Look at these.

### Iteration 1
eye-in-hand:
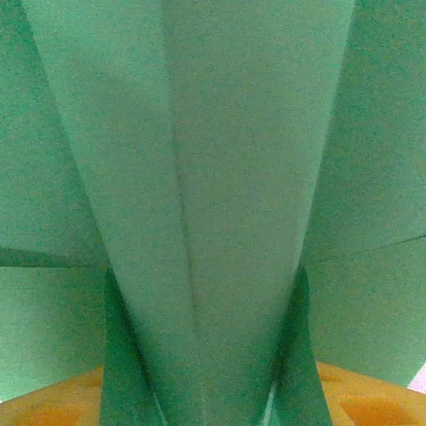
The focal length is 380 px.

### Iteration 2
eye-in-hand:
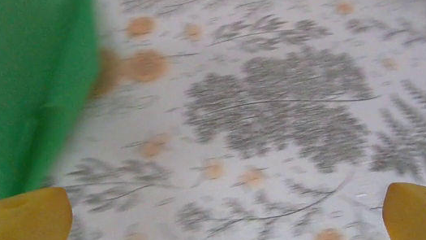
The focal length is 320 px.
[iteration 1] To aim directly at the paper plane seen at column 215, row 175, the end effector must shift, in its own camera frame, up.
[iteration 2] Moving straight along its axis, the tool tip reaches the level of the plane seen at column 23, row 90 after 5.0 inches.
